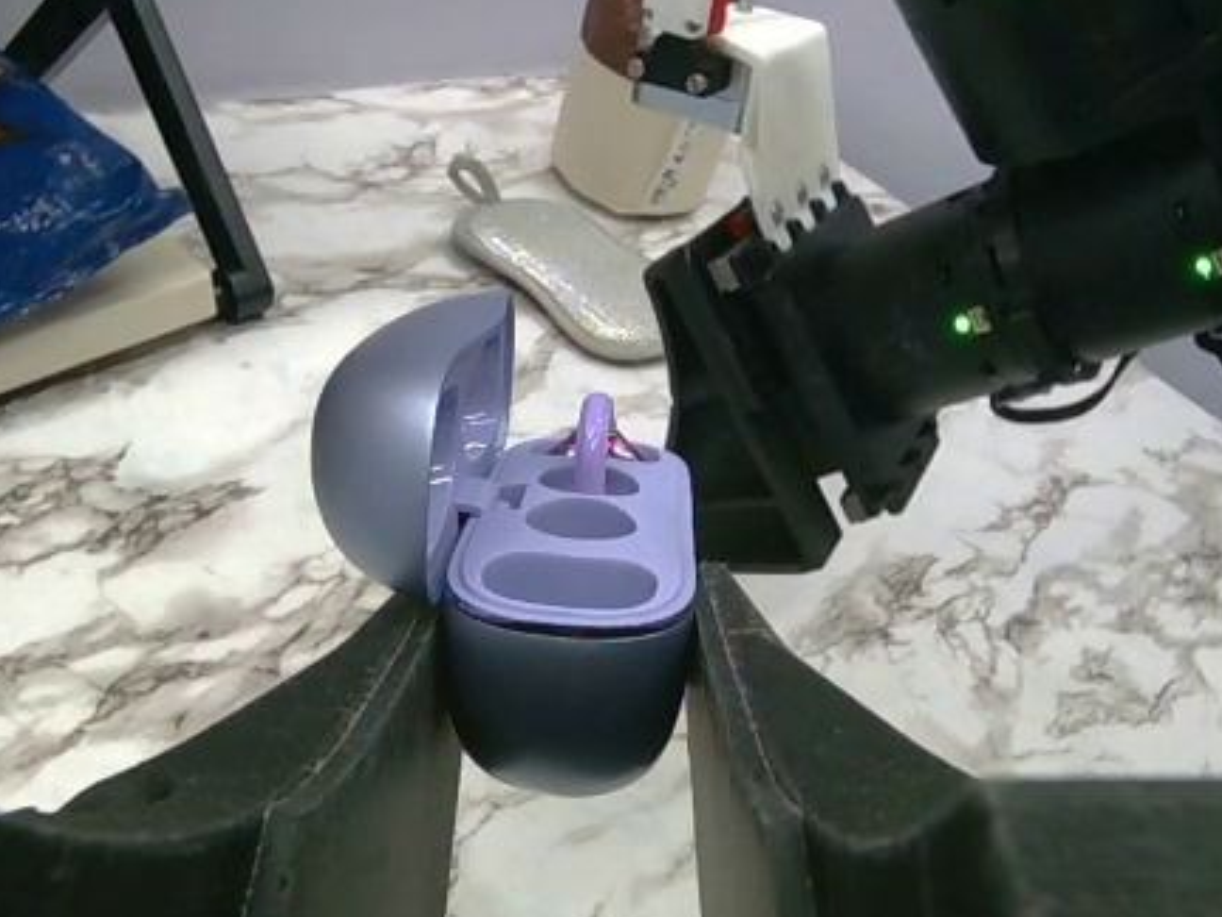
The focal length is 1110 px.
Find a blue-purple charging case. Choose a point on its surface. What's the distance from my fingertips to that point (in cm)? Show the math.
Where the fingertips would meet: at (576, 592), depth ~ 14.9 cm
Blue-purple charging case: at (564, 587), depth ~ 12.0 cm
Forward = object depth - fingertip depth = 12.0 - 14.9 = -2.9 cm
Right of the fingertips ~ 0.0 cm
Down from the fingertips ~ -0.4 cm
Total distance = sqrt(forward**2 + right**2 + down**2) = sqrt((-2.9)**2 + 0.0**2 + (-0.4)**2) = 2.9 cm
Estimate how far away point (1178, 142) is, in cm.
24.7
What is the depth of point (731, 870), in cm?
8.3
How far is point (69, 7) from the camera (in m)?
0.51
